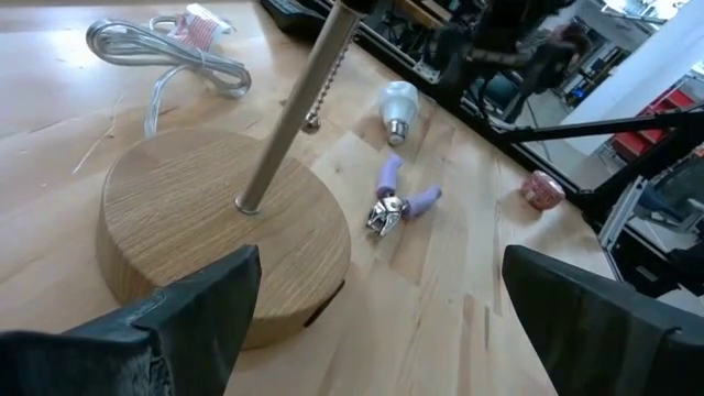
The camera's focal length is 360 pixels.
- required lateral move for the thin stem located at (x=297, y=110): left
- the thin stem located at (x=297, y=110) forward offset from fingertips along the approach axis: 3 inches
